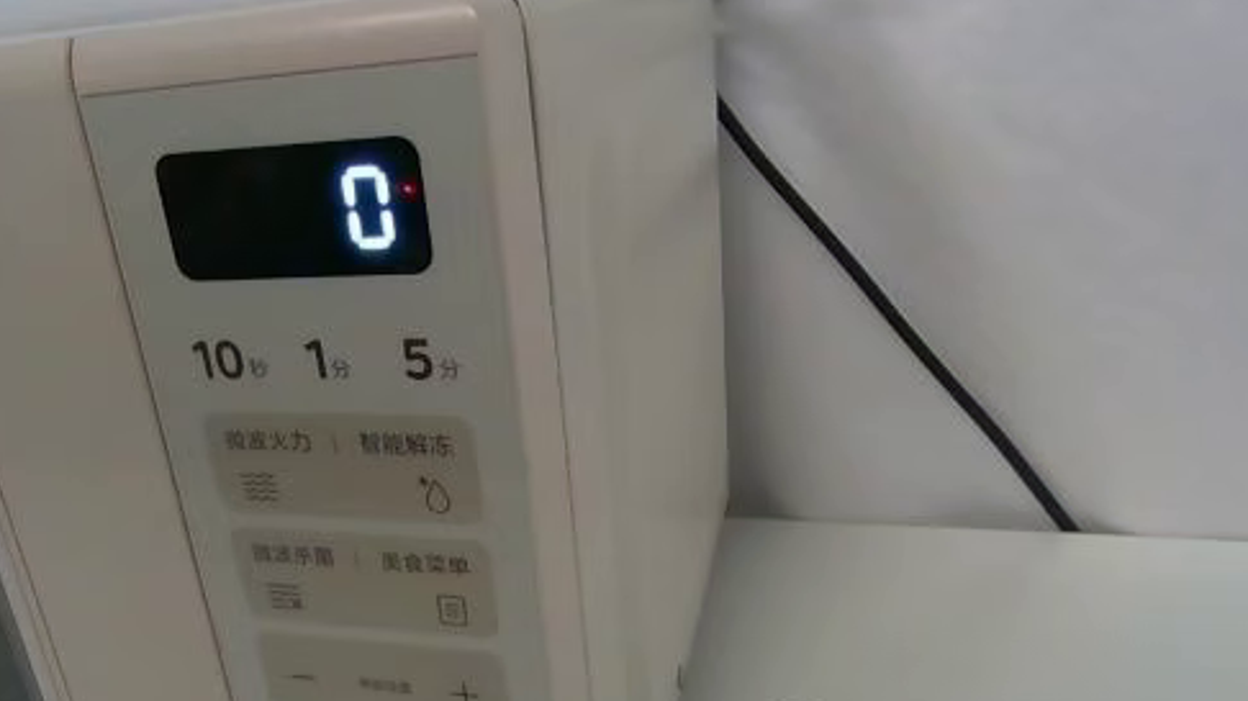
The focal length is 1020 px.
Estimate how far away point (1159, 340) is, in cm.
41.7
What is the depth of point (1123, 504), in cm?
45.3
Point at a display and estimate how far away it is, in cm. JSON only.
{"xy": [294, 211], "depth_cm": 18.2}
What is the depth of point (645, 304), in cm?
29.3
